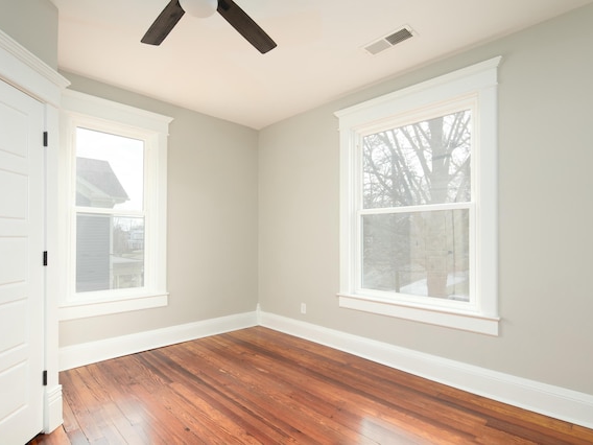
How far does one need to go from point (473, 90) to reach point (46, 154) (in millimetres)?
3293

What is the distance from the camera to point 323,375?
3.06m

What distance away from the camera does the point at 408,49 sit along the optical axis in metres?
2.89

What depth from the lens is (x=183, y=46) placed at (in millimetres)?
2764

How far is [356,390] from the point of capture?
2772 mm

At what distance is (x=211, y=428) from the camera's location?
2.19 metres

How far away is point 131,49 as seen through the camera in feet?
9.23

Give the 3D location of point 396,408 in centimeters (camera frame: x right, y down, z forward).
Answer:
(74, 138, 248)

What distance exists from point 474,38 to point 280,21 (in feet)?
5.20

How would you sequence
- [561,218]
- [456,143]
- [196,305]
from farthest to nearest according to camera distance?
[196,305] > [456,143] > [561,218]

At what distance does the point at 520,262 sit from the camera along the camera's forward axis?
260cm

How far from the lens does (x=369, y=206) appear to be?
3.71 metres

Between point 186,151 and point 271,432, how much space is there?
323cm

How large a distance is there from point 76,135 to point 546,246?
431 cm

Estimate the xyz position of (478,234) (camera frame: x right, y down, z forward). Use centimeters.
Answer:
(154, 10, 285)

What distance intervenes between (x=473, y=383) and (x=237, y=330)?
285 cm

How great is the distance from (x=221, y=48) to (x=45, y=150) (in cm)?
158

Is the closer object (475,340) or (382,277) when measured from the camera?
(475,340)

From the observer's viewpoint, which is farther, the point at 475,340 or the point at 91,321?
the point at 91,321

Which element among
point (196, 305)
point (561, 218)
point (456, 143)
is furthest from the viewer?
point (196, 305)

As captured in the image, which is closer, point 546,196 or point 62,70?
point 546,196

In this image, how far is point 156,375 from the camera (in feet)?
9.88

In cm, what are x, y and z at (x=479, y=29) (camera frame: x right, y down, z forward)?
(142, -150, 262)
